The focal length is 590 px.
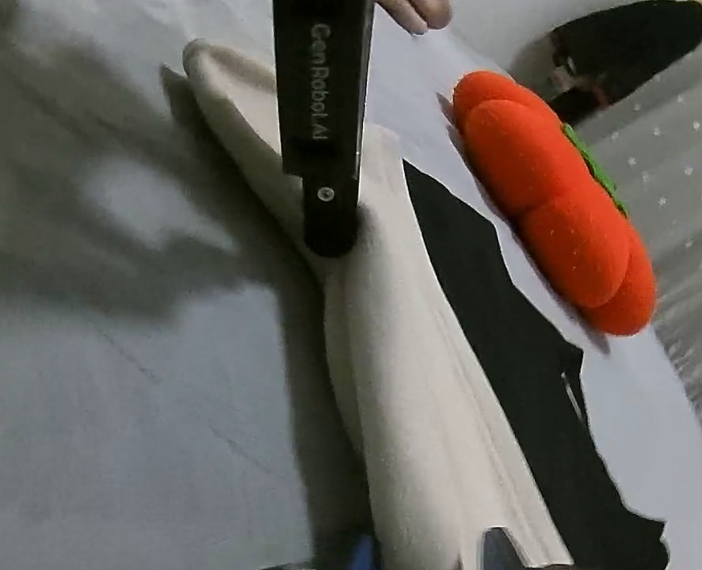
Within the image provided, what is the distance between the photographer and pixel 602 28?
2373 millimetres

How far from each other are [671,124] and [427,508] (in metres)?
2.829

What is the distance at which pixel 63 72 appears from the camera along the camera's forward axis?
18.4 cm

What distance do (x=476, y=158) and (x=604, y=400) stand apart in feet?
0.932

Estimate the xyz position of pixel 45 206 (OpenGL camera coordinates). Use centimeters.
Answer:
(-8.4, 2.5, -14.7)

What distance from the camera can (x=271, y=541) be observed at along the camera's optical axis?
0.452 feet

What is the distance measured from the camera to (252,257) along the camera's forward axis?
0.683 feet

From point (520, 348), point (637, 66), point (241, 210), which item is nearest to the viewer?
point (241, 210)

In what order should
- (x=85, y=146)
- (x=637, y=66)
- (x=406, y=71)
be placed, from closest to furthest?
(x=85, y=146) < (x=406, y=71) < (x=637, y=66)

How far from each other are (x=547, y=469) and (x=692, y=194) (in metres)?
2.528

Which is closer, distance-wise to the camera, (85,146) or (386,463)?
(386,463)

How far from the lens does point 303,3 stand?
0.107 meters

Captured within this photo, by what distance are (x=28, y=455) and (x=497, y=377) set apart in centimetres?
23.9

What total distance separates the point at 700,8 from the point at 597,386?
8.945ft

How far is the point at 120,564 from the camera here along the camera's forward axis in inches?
4.14

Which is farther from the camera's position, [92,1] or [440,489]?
[92,1]

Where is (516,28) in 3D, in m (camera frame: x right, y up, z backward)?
(0.730, 1.248, -2.548)

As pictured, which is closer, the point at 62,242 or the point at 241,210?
the point at 62,242

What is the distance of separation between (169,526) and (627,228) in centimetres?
66.2

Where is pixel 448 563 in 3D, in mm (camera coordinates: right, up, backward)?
(22, -66, -128)

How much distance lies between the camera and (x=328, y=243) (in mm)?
182

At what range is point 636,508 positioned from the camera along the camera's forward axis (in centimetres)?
41.4

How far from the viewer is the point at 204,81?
0.732 feet
